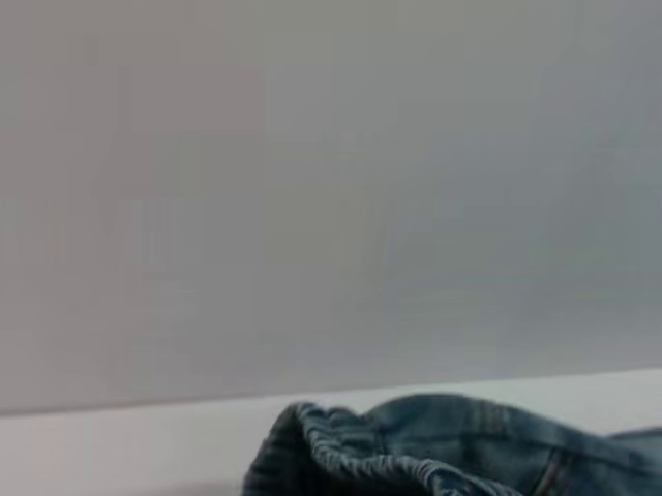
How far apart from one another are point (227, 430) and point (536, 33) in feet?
0.843

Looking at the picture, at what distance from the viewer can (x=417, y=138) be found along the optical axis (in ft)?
1.025

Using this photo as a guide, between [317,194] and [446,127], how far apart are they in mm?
72

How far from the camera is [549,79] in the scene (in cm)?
31.2

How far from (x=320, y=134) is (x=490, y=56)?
88 millimetres

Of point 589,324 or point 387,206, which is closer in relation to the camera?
point 387,206

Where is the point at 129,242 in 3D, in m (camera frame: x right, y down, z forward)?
(-0.094, -0.004, 0.305)

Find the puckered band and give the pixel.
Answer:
[362,455]

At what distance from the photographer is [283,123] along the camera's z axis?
290 millimetres

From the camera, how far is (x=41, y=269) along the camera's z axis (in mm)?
302

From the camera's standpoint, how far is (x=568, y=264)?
386 mm

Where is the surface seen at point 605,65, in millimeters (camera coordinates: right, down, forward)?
(140, -93, 316)

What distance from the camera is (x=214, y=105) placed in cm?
27.8

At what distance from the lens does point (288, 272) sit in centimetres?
33.7

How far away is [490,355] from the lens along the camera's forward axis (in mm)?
413

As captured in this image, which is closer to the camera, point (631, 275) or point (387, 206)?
point (387, 206)

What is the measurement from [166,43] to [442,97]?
0.129 meters
